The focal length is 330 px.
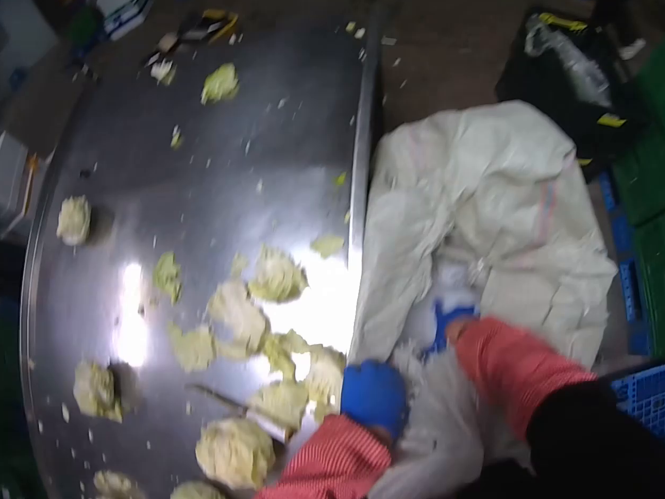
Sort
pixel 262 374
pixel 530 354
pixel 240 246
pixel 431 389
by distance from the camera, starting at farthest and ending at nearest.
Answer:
pixel 240 246 → pixel 262 374 → pixel 431 389 → pixel 530 354

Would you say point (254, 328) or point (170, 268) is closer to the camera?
point (254, 328)

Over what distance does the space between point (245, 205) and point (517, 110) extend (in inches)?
19.56

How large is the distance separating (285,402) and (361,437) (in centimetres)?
17.6

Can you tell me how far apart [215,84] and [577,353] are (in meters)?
0.921

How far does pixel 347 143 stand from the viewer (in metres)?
0.562

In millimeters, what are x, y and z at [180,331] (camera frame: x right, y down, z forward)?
(-281, 139, 531)

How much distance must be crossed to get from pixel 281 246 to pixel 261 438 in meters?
0.301

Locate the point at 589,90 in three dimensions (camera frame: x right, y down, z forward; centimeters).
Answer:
(85.5, -59.2, 77.7)

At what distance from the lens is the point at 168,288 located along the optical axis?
554 mm

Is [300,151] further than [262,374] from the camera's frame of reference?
Yes

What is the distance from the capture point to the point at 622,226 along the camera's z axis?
94.7cm

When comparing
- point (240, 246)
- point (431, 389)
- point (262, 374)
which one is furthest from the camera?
point (240, 246)

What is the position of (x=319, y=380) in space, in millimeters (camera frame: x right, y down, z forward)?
(-27, 193, 463)

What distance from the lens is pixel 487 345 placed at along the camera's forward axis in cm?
39.2

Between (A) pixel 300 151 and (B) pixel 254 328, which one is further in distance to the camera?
(A) pixel 300 151

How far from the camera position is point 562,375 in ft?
0.868

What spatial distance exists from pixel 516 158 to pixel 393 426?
396 millimetres

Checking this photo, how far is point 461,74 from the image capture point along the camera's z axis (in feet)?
4.734

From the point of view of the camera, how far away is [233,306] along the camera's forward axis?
51.7cm

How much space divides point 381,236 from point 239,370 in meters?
0.314

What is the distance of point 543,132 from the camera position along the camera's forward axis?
0.389m

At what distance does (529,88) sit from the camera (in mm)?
929
